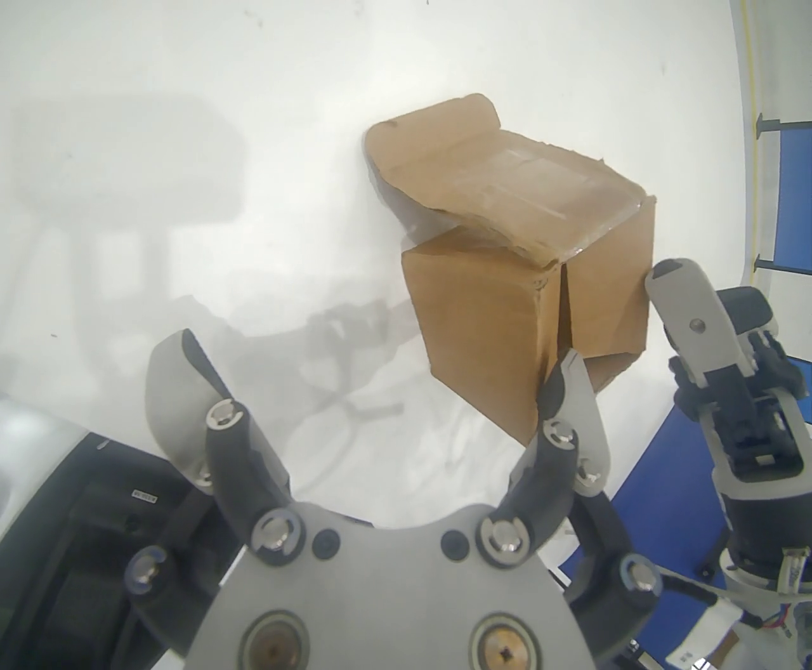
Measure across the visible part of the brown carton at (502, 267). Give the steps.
Real size: about 11.2 cm
Opposite edges: (410, 295), (653, 223)
Size in the image = sqrt((653 - 410)^2 + (295 - 223)^2) = 253 px
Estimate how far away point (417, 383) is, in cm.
18.9
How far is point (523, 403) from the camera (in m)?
0.13
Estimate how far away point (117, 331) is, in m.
0.11
